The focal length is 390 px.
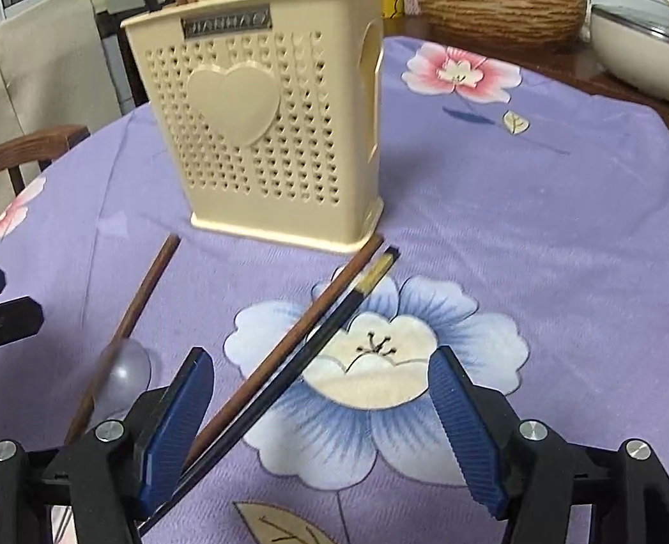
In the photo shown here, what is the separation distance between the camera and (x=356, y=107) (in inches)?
7.03

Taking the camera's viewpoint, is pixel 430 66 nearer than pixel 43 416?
No

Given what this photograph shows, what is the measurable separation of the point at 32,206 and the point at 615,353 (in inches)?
20.15

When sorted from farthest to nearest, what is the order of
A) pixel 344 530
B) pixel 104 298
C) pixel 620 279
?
1. pixel 104 298
2. pixel 620 279
3. pixel 344 530

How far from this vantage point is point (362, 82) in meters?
0.17

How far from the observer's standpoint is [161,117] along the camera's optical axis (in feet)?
0.70

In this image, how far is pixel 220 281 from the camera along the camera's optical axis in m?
0.23

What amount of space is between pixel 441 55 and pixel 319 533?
548mm

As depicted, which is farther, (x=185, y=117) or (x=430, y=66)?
(x=430, y=66)

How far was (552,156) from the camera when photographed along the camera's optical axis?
30.5 centimetres

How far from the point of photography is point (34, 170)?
80.7cm

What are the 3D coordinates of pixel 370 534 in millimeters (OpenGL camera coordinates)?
(15, -101, -127)

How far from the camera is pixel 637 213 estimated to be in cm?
23.6

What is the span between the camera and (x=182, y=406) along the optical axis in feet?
0.30

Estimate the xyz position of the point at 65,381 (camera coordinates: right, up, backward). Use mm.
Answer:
(-154, -66, -182)

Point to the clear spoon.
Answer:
[128, 371]

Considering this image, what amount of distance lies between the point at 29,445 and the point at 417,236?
26.6 cm

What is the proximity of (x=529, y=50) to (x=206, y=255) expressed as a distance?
2.380 ft
